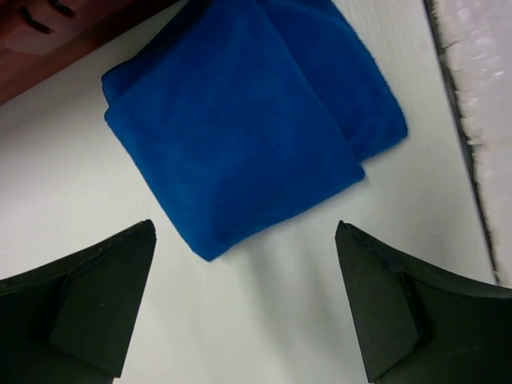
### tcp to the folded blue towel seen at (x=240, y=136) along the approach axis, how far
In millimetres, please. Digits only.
77

